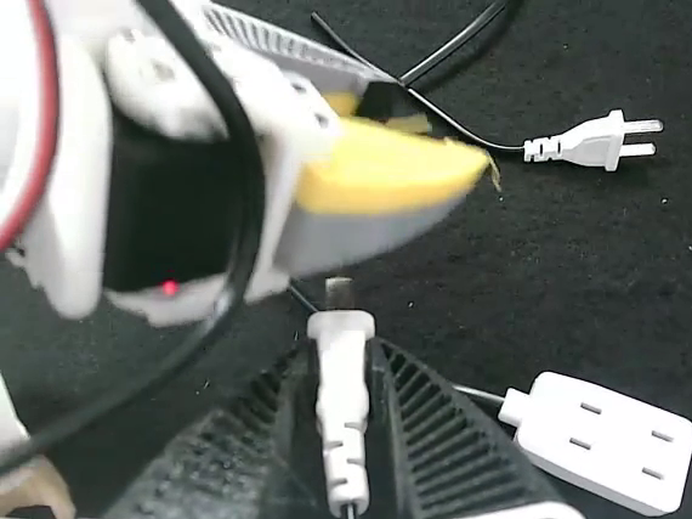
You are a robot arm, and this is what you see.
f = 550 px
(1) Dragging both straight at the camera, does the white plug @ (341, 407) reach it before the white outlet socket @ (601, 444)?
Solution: yes
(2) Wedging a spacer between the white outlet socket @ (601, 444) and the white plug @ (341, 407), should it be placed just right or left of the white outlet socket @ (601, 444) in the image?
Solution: left
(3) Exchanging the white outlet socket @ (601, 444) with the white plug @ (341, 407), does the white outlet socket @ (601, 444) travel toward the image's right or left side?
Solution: left
